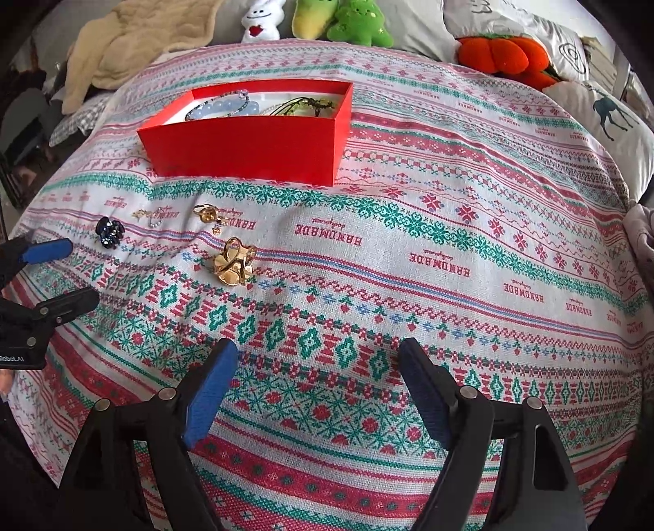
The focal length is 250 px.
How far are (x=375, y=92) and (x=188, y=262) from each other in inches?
12.21

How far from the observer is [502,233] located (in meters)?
0.154

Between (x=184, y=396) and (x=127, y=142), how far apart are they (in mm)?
331

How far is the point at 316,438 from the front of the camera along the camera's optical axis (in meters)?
0.089

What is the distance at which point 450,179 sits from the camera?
18.4 centimetres

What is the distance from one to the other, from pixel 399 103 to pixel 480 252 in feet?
0.805

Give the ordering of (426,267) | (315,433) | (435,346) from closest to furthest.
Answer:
(315,433) → (435,346) → (426,267)

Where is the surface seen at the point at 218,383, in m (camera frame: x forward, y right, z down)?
(0.087, -0.040, 0.043)

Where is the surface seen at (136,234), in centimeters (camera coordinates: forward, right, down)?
(16.5, -15.1, -3.4)

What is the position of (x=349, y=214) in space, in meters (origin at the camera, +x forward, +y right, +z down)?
(0.153, 0.018, -0.038)

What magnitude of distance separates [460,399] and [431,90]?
41.3 cm

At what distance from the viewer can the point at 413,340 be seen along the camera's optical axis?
108 millimetres

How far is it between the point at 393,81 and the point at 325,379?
41.2 cm

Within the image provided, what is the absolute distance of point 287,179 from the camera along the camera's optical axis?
18.7 centimetres

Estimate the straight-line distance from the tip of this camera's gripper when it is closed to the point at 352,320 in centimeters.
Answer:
2.0

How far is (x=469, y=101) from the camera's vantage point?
0.269 m

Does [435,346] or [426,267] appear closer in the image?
[435,346]

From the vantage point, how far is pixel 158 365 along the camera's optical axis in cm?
10.6

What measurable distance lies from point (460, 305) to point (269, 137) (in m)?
0.166

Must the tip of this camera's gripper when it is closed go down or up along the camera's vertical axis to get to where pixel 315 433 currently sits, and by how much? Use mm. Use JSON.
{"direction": "down", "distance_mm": 30}

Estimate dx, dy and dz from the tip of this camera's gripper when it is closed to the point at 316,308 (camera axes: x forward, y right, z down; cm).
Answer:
(0.4, -0.3, -1.9)

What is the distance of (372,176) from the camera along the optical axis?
7.54 inches

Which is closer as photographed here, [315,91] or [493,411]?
[493,411]

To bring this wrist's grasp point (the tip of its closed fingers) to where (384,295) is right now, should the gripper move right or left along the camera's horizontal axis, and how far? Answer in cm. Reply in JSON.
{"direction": "right", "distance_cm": 3.5}

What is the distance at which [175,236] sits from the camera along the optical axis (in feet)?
0.536

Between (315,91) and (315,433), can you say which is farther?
(315,91)

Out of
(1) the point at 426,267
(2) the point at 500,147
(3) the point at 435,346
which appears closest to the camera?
(3) the point at 435,346
